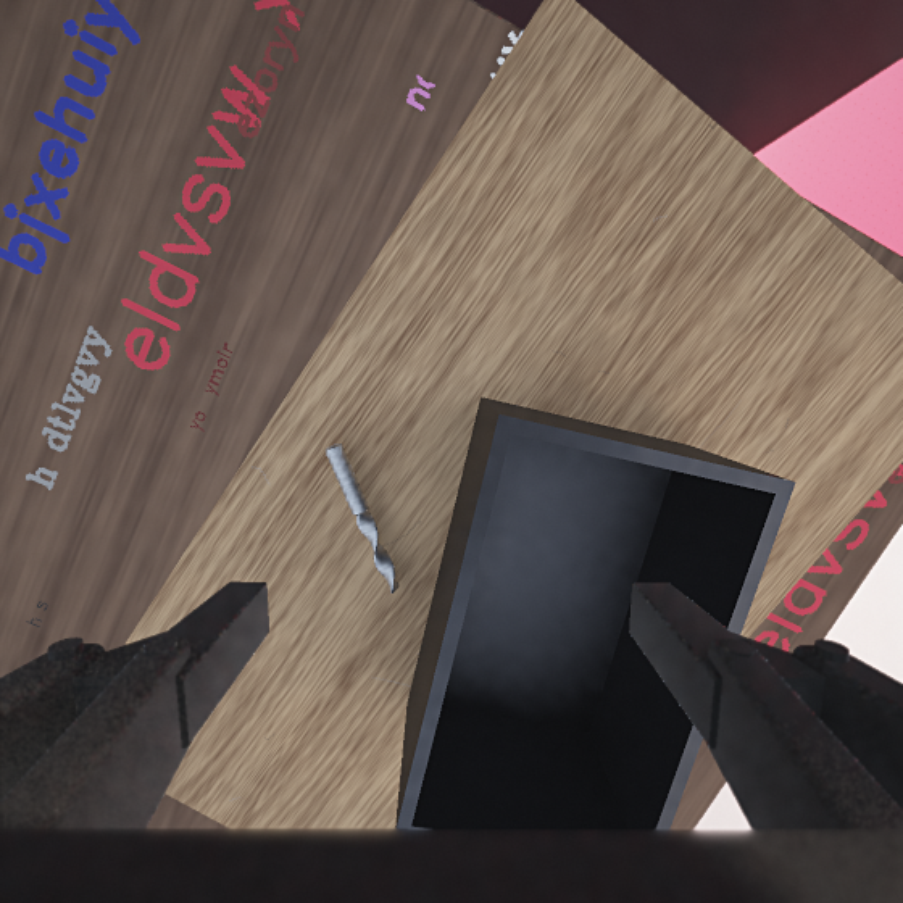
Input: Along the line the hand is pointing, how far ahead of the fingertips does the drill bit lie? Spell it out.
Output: twelve centimetres
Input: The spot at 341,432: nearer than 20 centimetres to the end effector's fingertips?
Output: yes
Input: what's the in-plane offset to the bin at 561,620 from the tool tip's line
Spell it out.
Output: six centimetres to the right, seven centimetres down
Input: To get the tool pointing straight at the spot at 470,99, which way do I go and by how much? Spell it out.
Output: one centimetre to the right, seventeen centimetres up
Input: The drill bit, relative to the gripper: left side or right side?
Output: left
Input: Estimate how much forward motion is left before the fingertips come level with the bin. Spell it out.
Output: thirteen centimetres
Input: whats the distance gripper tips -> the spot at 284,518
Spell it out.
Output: sixteen centimetres
